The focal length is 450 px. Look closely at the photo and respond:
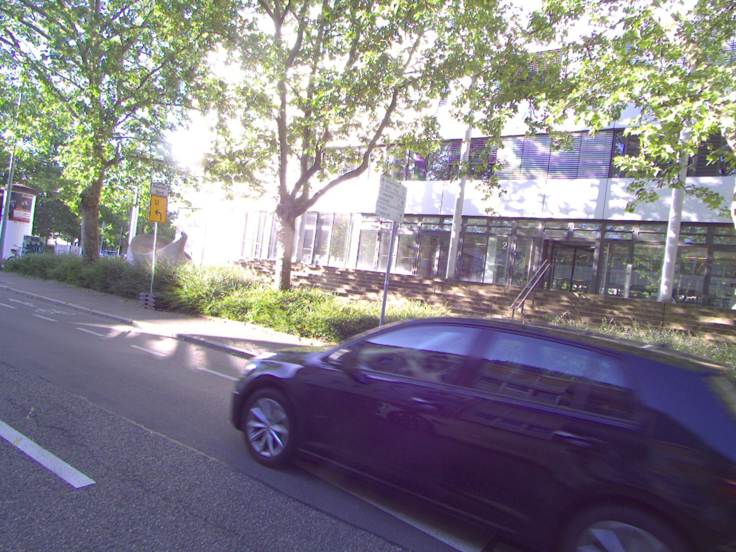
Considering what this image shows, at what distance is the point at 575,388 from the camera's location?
144 inches

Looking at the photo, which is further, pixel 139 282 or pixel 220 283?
pixel 139 282

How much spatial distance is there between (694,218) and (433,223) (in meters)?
12.5

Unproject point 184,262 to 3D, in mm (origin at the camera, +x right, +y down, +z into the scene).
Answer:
(-6643, -474, 16659)

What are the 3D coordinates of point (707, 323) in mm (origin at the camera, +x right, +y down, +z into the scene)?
(9671, 1301, 12640)

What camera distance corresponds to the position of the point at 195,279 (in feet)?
42.1

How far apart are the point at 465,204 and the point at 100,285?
52.0 feet

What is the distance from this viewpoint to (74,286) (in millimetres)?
16427

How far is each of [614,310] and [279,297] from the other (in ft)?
34.3

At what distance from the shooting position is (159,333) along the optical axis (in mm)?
10180

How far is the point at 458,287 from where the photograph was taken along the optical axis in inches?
690

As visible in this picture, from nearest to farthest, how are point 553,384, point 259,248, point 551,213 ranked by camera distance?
point 553,384 < point 551,213 < point 259,248

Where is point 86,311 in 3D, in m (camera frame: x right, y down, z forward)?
(-7.34, 0.89, 12.04)

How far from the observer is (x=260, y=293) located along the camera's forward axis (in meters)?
12.3

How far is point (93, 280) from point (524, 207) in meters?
17.6

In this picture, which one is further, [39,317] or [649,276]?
[649,276]

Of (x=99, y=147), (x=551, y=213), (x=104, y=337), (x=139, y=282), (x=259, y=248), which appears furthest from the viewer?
(x=259, y=248)

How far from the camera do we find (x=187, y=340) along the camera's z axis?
9681 millimetres

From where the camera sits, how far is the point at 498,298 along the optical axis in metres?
16.0

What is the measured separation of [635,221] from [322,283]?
13281mm

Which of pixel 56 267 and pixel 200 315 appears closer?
pixel 200 315

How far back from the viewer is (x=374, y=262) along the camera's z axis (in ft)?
88.0

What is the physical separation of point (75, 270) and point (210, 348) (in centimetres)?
1069
